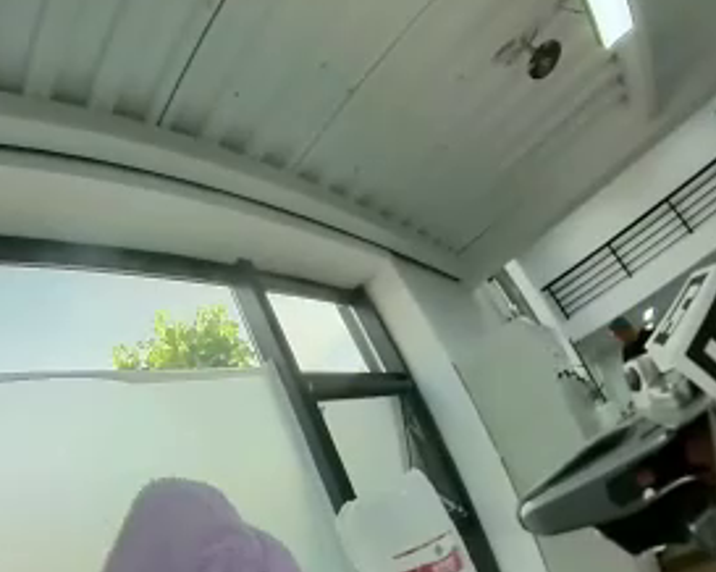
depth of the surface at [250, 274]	6.0 ft
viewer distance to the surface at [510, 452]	6.4 ft
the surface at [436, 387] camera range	7.2 ft
